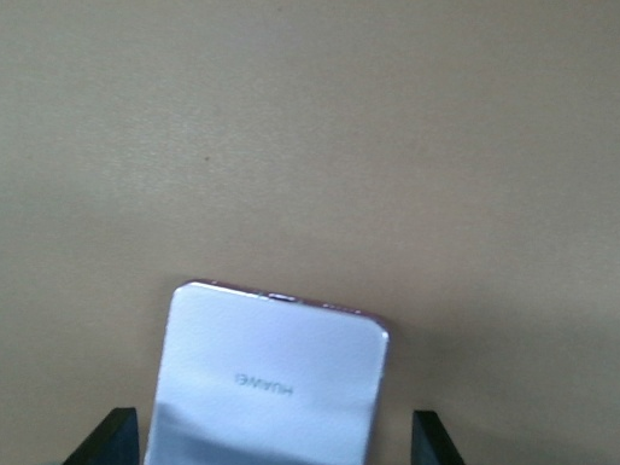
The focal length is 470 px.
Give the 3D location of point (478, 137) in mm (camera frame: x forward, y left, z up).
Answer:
(167, -60, 34)

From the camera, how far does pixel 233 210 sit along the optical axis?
0.564ft

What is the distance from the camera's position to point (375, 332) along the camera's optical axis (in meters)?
0.153

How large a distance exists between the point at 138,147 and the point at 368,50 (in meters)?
0.091

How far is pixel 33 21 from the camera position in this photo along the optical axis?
0.178 m

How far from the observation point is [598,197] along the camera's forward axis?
0.164m

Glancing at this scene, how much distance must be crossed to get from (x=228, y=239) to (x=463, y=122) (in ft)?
0.310

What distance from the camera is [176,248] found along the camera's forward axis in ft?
0.568

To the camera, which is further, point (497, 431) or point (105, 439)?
point (497, 431)

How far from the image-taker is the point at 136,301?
17.4 centimetres

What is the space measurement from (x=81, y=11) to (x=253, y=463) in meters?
0.175

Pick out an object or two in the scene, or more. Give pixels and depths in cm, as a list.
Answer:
- phone (265, 413): 15.4 cm

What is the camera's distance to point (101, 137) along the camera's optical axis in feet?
0.575

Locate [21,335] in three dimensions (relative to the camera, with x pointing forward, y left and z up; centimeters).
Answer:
(17.6, 11.1, -3.9)

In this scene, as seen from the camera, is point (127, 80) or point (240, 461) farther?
point (127, 80)

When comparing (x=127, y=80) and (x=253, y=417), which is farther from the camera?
(x=127, y=80)

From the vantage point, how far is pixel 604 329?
6.42 inches

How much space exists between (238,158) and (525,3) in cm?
11.6
